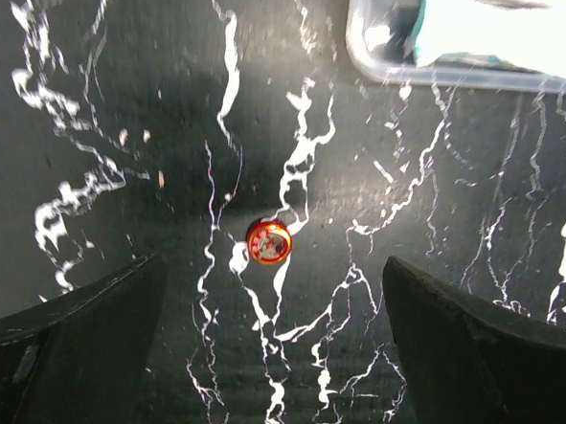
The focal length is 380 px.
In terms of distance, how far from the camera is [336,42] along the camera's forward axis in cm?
18.9

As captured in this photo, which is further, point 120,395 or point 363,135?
point 363,135

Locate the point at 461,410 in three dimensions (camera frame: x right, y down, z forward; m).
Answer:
(0.040, 0.044, 0.083)

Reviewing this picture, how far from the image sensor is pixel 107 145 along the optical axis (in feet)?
0.633

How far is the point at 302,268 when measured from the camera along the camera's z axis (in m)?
0.229

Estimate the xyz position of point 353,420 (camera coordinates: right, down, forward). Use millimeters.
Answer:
(53, 155, 277)

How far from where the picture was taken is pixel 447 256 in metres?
0.239

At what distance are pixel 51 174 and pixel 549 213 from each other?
29.4 cm

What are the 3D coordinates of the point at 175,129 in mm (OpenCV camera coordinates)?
(-56, -43, 194)

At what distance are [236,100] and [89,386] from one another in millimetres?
147

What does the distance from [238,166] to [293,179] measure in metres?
0.031

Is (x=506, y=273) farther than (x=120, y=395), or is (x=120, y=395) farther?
(x=506, y=273)

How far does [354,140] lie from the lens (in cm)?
20.7

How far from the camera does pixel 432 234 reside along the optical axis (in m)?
0.232

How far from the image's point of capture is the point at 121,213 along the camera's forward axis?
0.205m

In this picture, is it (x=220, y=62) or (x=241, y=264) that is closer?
(x=220, y=62)

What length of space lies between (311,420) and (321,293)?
10.7cm

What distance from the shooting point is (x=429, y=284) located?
0.106 meters

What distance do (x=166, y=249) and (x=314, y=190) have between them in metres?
0.091

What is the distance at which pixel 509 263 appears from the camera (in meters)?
0.246

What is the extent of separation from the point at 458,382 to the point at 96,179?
0.617 feet

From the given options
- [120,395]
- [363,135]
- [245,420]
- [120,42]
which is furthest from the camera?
[245,420]

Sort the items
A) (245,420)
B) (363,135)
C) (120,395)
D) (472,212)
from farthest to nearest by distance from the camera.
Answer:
(245,420), (472,212), (363,135), (120,395)
